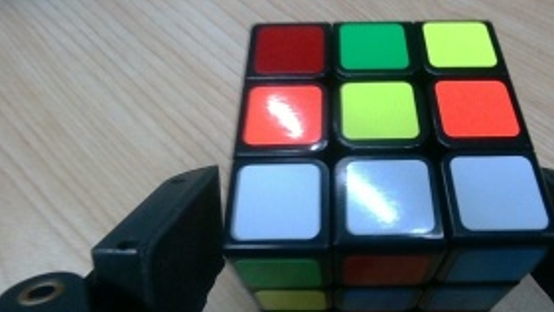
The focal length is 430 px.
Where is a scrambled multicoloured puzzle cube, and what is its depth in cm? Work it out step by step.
Position in the image: (391, 230)
Endpoints: (233, 175), (541, 175)
Size in the image = 541 − 233 = 308 px
True size ≈ 4.8 cm
Depth = focal length × true size / size in the image = 430 × 4.8 / 308 = 6.7 cm
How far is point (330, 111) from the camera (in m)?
0.074
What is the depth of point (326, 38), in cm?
8.1
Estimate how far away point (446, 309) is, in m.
0.083
